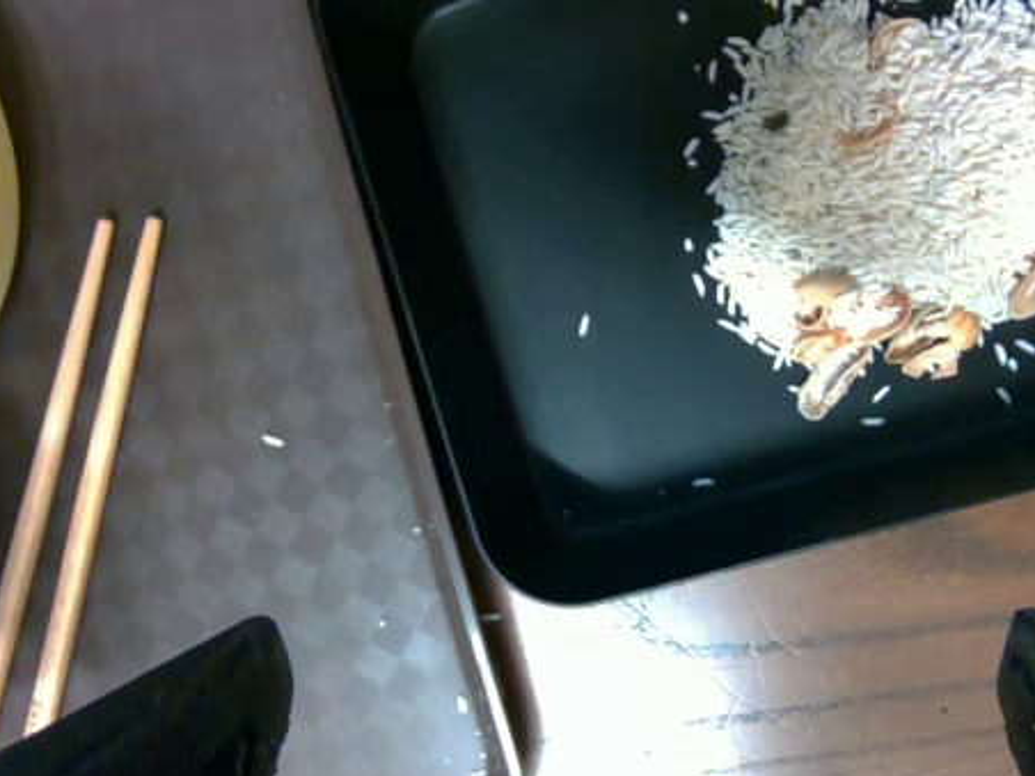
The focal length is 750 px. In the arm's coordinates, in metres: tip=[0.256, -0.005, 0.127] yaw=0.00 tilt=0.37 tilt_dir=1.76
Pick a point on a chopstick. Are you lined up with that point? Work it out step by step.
Chopstick: pixel (33, 511)
Going straight down, the gripper lands at: (663, 493)
Gap right in the picture ≈ -0.212 m
Gap up in the picture ≈ -0.011 m
Picture right, in the arm's axes = (cos(yaw), sin(yaw)) = (cos(0.00), sin(0.00)) = (1.000, 0.000)
Picture up, in the arm's axes = (-sin(yaw), cos(yaw)) = (0.000, 1.000)
Move = gap right * picture right + gap up * picture up = -0.212 * (1.000, 0.000) + (-0.011) * (0.000, 1.000) = (-0.212, -0.011) m
Target = tip + move = (0.256, -0.005) + (-0.212, -0.011) = (0.044, -0.016) m
Distance to move = sqrt((-0.212)^2 + (-0.011)^2) = 0.212 m
Lined up (within 0.02 m)? 0.212 >= 0.02, so no
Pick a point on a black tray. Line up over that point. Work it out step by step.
Black tray: pixel (523, 101)
Going straight down, the gripper lands at: (663, 493)
Gap right in the picture ≈ -0.043 m
Gap up in the picture ≈ 0.119 m
Picture right, in the arm's axes = (cos(yaw), sin(yaw)) = (cos(0.00), sin(0.00)) = (1.000, 0.000)
Picture up, in the arm's axes = (-sin(yaw), cos(yaw)) = (0.000, 1.000)
Move = gap right * picture right + gap up * picture up = -0.043 * (1.000, 0.000) + 0.119 * (0.000, 1.000) = (-0.043, 0.119) m
Target = tip + move = (0.256, -0.005) + (-0.043, 0.119) = (0.213, 0.114) m
Distance to move = sqrt((-0.043)^2 + 0.119^2) = 0.127 m
Lined up before moving (within 0.02 m)? 0.127 >= 0.02, so no
